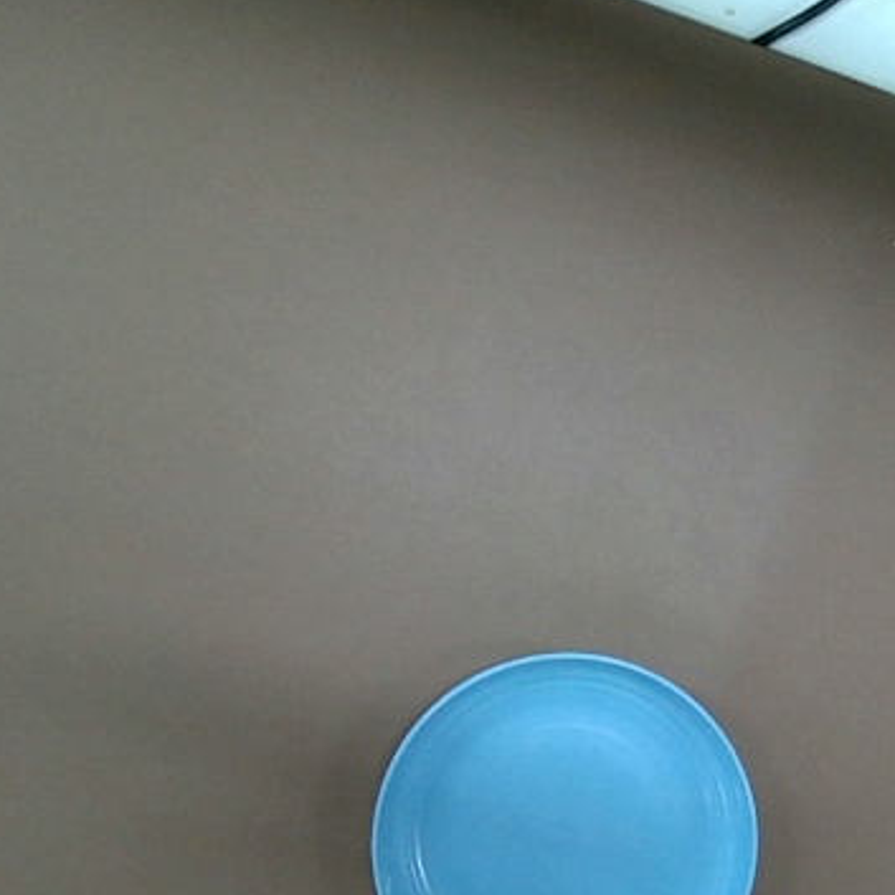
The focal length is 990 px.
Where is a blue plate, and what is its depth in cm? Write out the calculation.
Position in the image: (566, 807)
Edge pixels: (373, 844), (756, 844)
Apparent size = 756 − 373 = 383 px
Real size ≈ 19.7 cm
Distance from the camera = focal length × real size / apparent size = 990 × 19.7 / 383 = 50.9 cm
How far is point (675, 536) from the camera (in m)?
0.528
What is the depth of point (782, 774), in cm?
53.4
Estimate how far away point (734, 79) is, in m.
0.525
